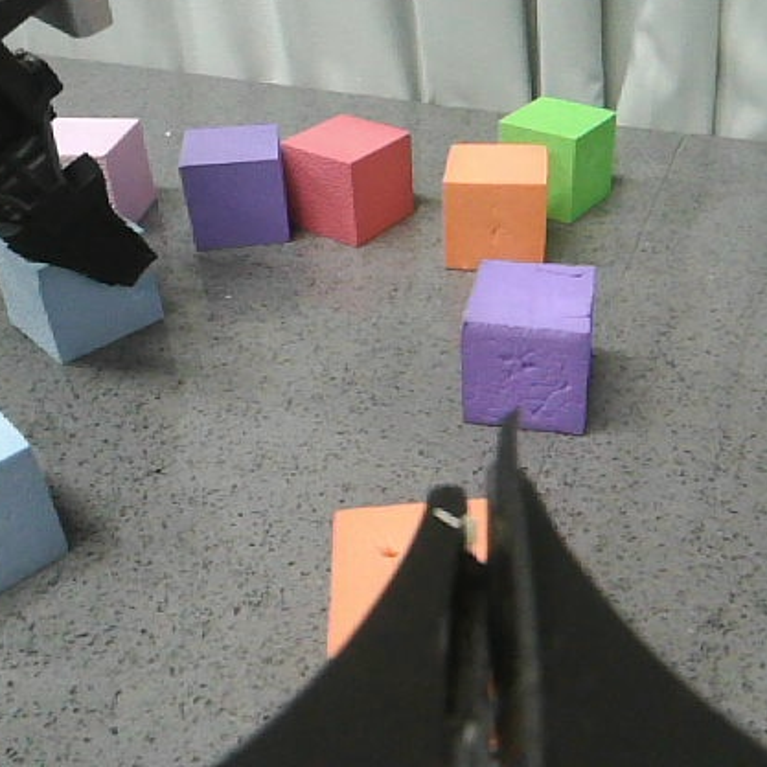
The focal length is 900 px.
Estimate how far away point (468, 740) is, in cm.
7.1
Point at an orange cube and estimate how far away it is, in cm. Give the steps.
Location: (495, 183)
Edge pixels: (444, 206), (545, 206)
Span in pixels = 545 - 444 = 101 px
Actual span ≈ 6.0 cm
Distance = focal length * actual span / span in pixels = 900 * 6.0 / 101 = 53.5 cm
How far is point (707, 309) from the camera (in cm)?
52.5
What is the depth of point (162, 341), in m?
0.503
